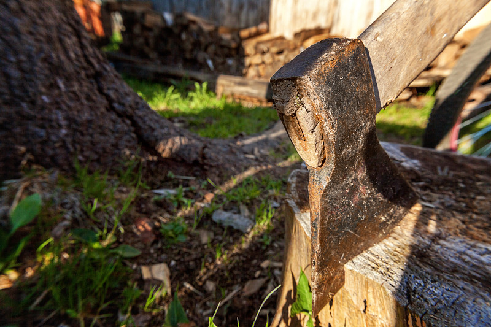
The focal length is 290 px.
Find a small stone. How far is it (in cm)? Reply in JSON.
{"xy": [232, 220], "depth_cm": 52.1}
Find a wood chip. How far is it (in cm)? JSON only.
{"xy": [158, 274], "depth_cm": 44.6}
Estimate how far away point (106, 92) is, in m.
0.52
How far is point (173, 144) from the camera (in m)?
0.57
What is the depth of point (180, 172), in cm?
58.6
